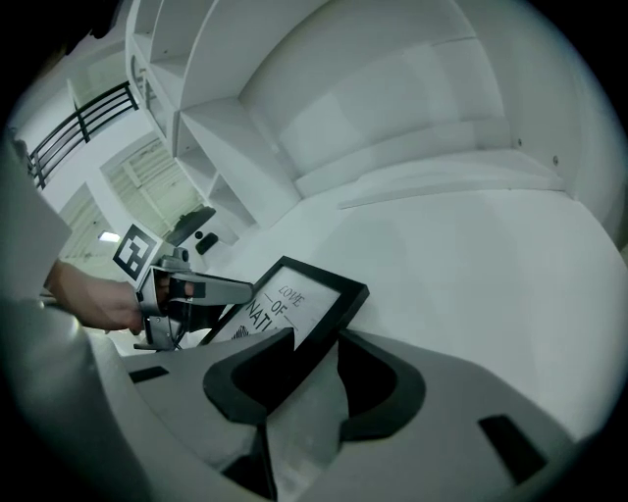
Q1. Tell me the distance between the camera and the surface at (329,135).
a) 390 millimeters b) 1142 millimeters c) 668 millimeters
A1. a)

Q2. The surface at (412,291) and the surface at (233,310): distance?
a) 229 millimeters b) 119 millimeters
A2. a)

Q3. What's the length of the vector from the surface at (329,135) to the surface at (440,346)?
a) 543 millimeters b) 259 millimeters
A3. a)

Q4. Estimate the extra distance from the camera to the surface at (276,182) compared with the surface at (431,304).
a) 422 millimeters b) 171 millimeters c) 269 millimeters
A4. a)

